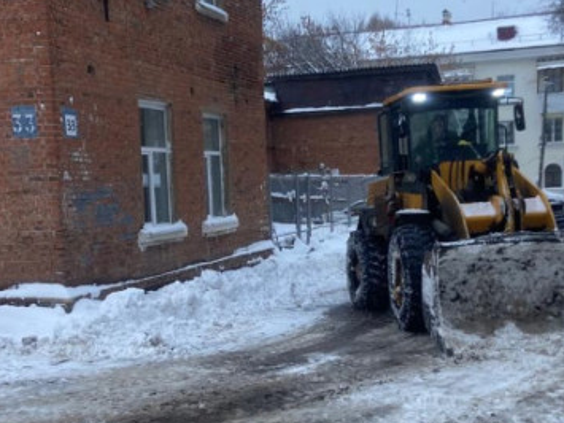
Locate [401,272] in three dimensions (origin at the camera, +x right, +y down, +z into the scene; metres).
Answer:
(1.28, 0.66, 7.97)

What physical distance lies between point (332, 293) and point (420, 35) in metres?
40.4

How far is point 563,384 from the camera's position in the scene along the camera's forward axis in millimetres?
5762

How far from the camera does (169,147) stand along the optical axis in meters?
11.1

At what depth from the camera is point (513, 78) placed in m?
46.2

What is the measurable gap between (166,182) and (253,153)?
319cm

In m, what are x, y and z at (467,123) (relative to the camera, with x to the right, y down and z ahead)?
(2.18, -1.03, 8.79)

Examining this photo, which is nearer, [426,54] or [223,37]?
[223,37]

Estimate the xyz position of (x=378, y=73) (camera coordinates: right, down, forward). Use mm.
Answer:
(3345, -4752, 25803)

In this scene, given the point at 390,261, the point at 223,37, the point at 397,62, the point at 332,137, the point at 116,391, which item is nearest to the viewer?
the point at 116,391

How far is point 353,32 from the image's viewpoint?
4555 cm

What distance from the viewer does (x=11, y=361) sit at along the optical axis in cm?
717

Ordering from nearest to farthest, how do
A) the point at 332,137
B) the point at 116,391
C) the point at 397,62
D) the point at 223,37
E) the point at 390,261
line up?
the point at 116,391, the point at 390,261, the point at 223,37, the point at 332,137, the point at 397,62

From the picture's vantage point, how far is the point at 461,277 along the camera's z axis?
6962mm

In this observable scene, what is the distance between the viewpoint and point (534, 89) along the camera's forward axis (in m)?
45.9

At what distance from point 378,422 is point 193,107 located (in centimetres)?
766

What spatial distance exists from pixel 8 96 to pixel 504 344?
6.12 meters

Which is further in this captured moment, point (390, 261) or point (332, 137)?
point (332, 137)

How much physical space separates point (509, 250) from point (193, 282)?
481cm

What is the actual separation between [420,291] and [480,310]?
0.81 metres

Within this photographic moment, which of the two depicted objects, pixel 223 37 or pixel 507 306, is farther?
pixel 223 37

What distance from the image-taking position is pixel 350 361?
22.8ft

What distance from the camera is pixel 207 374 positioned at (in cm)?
663
